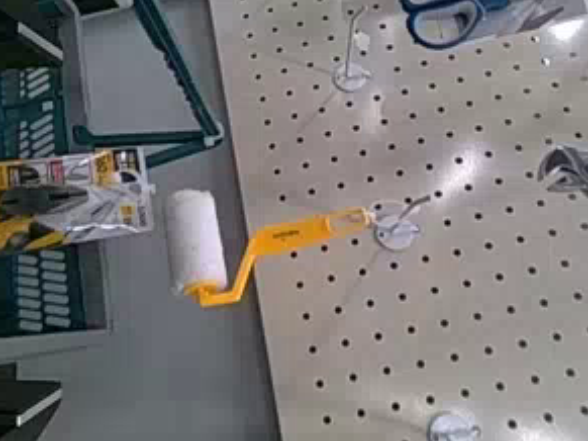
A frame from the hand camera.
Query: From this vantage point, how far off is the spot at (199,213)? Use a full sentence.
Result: From the viewpoint of this photo, the spot at (199,213) is 33.8 centimetres away.
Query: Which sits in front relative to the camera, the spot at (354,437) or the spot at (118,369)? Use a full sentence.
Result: In the comparison between the spot at (354,437) and the spot at (118,369), the closer to the camera is the spot at (354,437).
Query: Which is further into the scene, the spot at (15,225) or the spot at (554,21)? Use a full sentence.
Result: Measured from the camera, the farther of the spot at (15,225) and the spot at (554,21) is the spot at (554,21).
